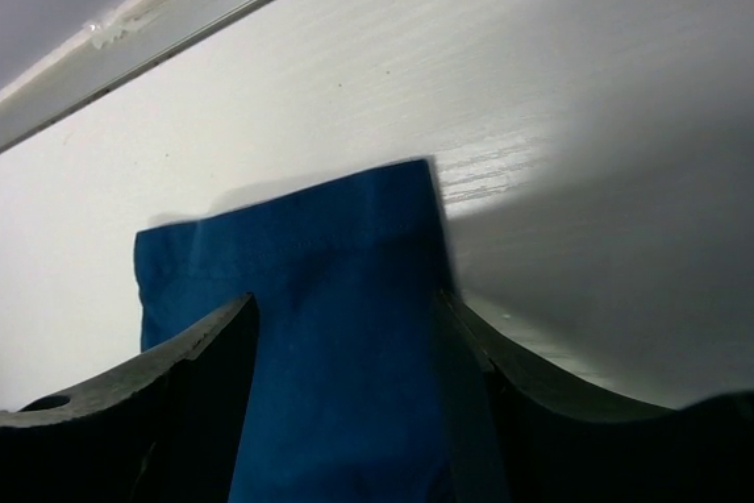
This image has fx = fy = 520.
In the left-right direction, how far is the navy cloth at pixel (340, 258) from the fingers? Report lengths in cm. Answer in JSON. Positive means right.
Answer: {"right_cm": -0.2}
